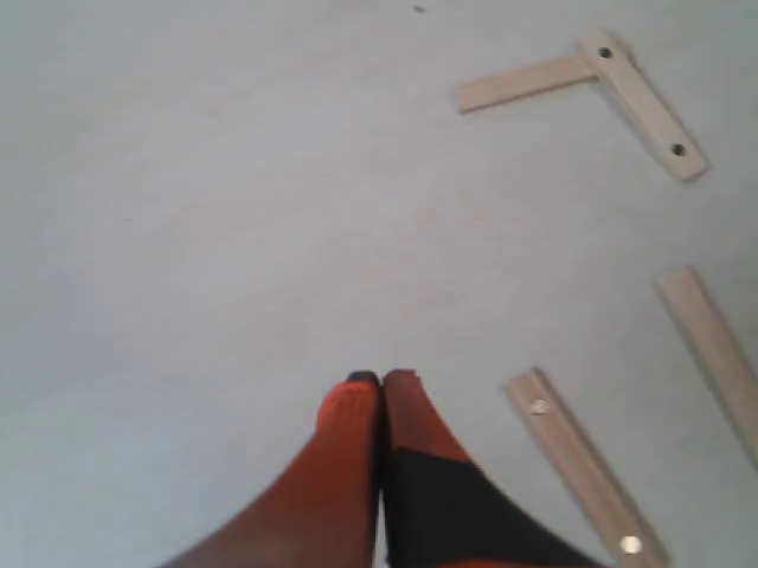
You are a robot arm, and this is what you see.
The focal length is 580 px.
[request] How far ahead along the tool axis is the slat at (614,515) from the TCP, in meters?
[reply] 0.122
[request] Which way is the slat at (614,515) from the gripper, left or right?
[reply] right
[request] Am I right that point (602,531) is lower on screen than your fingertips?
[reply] yes
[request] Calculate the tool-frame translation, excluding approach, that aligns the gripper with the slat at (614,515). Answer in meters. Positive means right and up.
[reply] 0.113, -0.144
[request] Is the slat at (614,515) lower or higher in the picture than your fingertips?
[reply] lower
